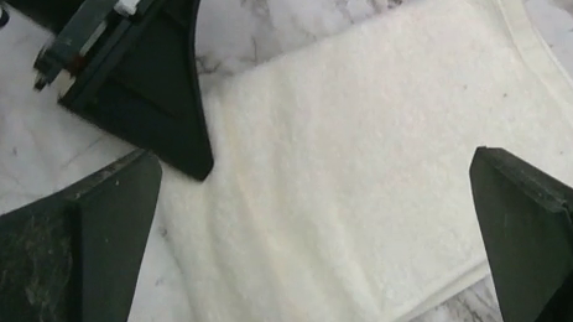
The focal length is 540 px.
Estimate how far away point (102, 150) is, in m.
0.30
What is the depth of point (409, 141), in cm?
31.1
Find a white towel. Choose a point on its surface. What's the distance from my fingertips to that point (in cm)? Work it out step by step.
Where the fingertips would meet: pixel (316, 159), depth: about 14.9 cm
White towel: pixel (327, 240), depth: about 28.7 cm
Forward = object depth - fingertip depth = 28.7 - 14.9 = 13.8 cm
Right of the fingertips: about 0.0 cm
Down from the fingertips: about 6.1 cm
Total distance = sqrt(forward^2 + right^2 + down^2) = sqrt(13.8^2 + 0.0^2 + 6.1^2) = 15.1 cm
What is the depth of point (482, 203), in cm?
13.9
